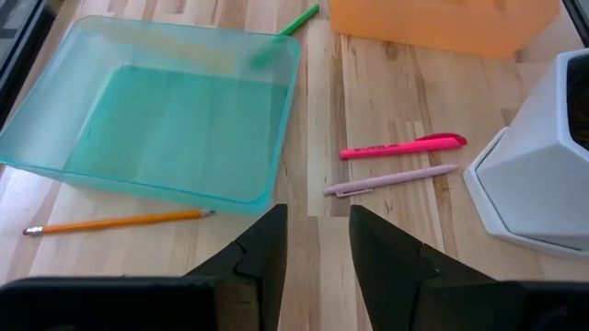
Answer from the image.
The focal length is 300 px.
Which way could the orange pencil at (109, 223) slide in the image and risk hitting the pink pen at (438, 142), right or left?
A: left B: right
-> B: right
If this photo were flipped vertically, would the pink pen at (438, 142) appear on the left or right side of the gripper?
A: right B: left
-> A: right
Would a small pan to the right move the white plant pot at (526, 176) closer to the edge of the picture?
A: yes B: no
-> B: no
